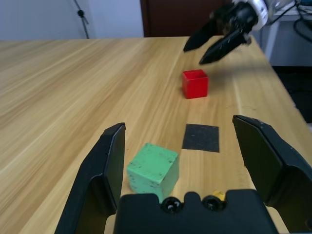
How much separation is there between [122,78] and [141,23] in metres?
1.653

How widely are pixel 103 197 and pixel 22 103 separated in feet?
1.341

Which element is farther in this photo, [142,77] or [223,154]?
[142,77]

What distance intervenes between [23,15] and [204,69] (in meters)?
1.337

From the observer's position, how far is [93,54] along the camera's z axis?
2.039 feet

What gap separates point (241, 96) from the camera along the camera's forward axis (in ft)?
1.153

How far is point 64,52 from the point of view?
0.667 metres

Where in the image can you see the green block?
(152, 169)

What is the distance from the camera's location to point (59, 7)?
153.1cm

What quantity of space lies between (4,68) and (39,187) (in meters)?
0.527

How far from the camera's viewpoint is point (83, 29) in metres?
1.851

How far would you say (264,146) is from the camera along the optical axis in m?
0.088

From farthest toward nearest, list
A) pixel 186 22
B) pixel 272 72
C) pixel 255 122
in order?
1. pixel 186 22
2. pixel 272 72
3. pixel 255 122

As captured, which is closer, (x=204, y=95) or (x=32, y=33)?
(x=204, y=95)

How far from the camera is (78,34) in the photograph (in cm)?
178.9

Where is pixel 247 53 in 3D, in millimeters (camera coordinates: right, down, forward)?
(246, -176, 520)

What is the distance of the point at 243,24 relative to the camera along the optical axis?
31.2cm

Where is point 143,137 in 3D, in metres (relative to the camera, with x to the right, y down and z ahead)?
(-0.018, 0.029, 0.283)
